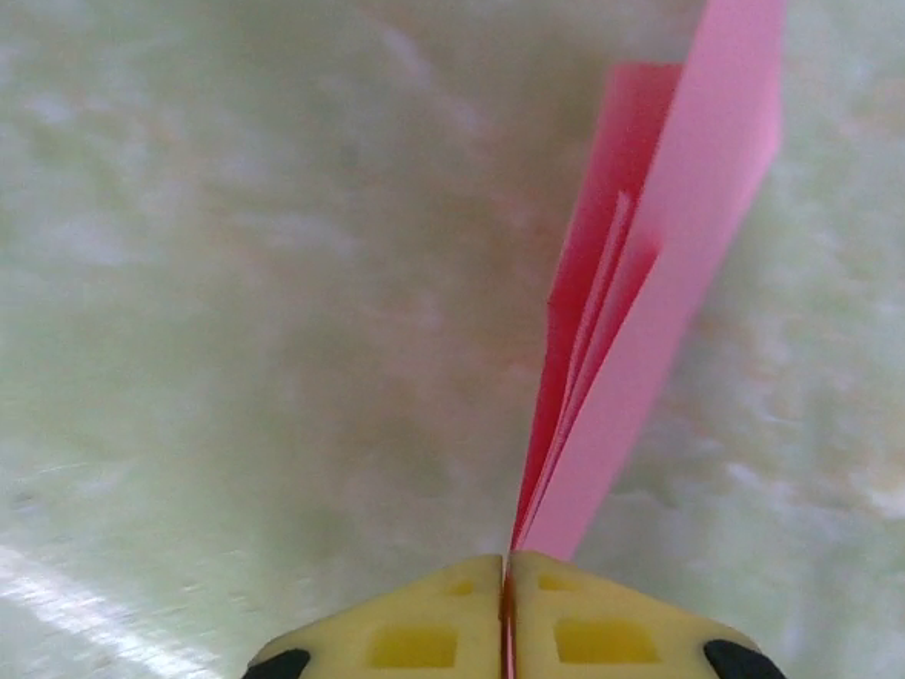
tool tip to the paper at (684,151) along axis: 14.0 cm
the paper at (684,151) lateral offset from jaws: 6.1 cm right
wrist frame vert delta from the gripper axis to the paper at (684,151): 4.8 cm up
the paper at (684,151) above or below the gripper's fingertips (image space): above
